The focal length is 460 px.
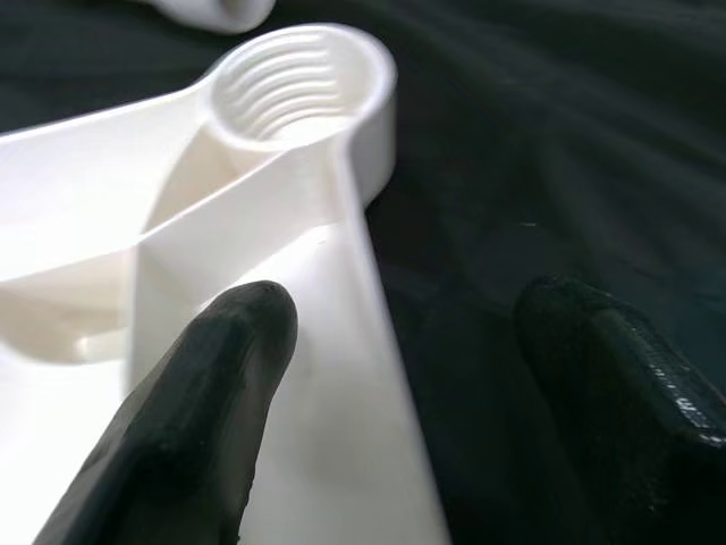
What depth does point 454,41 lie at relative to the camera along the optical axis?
0.167 m

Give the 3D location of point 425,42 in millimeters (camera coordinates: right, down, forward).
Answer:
(22, -83, 167)

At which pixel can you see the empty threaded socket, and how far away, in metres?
(297, 84), 0.135 metres

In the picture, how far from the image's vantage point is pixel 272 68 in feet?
0.435

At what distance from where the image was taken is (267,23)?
181mm

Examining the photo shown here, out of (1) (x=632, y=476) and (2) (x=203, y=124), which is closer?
(1) (x=632, y=476)

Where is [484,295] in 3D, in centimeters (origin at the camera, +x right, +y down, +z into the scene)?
(2.9, 0.6, 11.1)

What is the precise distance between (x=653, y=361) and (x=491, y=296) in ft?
0.162

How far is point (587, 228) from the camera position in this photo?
0.121m

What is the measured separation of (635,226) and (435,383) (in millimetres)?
70

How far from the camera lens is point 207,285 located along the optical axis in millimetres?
132

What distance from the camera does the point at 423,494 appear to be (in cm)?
8.6

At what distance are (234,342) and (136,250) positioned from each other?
7.1cm

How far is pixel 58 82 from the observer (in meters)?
0.169

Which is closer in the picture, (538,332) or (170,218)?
(538,332)

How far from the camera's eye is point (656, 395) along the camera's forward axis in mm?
59

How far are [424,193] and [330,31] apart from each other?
52 millimetres

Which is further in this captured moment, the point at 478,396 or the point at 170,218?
the point at 170,218
